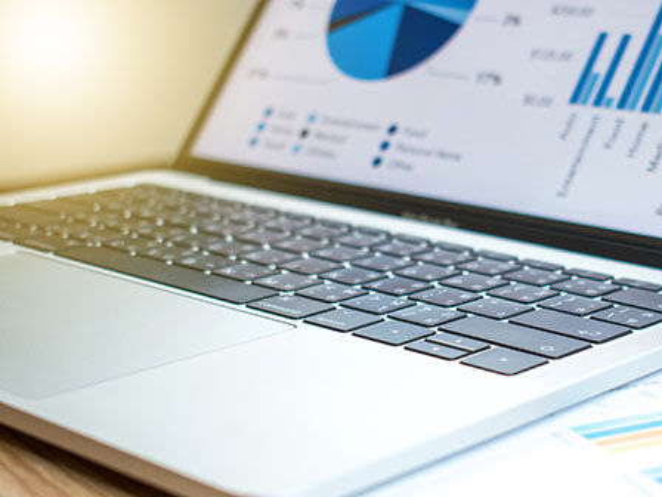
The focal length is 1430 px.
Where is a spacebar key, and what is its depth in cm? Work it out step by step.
Pixel: (169, 274)
Endpoints: (58, 252), (275, 295)
Size in pixels = √((275 − 58)² + (295 − 252)²) = 221 px
Real size ≈ 7.2 cm
Distance = focal length × real size ÷ size in pixels = 1430 × 7.2 ÷ 221 = 46.6 cm
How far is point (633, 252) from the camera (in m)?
0.50
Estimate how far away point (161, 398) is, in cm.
35.8
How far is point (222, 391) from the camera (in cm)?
36.3
